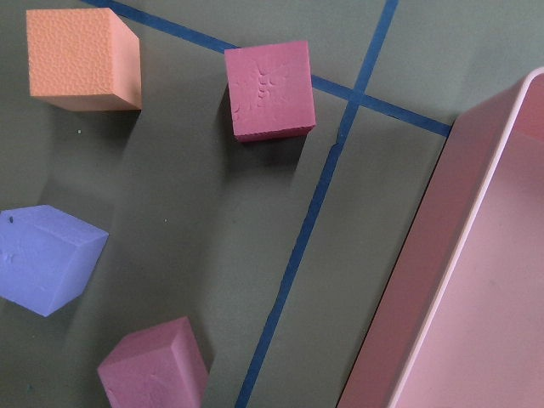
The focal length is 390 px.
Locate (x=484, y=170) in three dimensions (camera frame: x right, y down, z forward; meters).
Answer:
(0.134, -0.021, 0.249)

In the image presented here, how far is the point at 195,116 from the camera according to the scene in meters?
0.338

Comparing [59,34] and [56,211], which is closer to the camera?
[59,34]

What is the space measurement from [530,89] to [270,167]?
7.78 inches

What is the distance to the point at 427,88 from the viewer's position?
339 millimetres

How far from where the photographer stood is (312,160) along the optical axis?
0.342 metres

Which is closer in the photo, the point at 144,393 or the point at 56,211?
the point at 144,393

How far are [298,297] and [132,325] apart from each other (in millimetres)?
150

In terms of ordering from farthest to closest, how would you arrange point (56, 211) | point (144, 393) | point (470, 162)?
point (56, 211) > point (144, 393) > point (470, 162)

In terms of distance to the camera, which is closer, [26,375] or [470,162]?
[470,162]

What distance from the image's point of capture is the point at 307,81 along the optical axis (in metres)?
0.281

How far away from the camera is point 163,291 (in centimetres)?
34.8

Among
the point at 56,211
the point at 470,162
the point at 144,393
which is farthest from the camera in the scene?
the point at 56,211

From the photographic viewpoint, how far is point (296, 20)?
334 mm

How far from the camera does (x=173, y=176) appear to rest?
1.121ft

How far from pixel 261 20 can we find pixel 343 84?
3.48 inches

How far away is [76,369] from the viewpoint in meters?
0.352

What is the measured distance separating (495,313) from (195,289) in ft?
0.884

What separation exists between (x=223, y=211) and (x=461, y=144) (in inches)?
7.89

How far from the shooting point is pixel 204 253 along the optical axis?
0.346m

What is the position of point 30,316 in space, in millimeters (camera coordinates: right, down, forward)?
(-216, 101, 348)

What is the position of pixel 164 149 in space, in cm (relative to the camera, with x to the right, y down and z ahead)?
(-9.4, -4.6, 34.0)

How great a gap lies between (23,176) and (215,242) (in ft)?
0.576
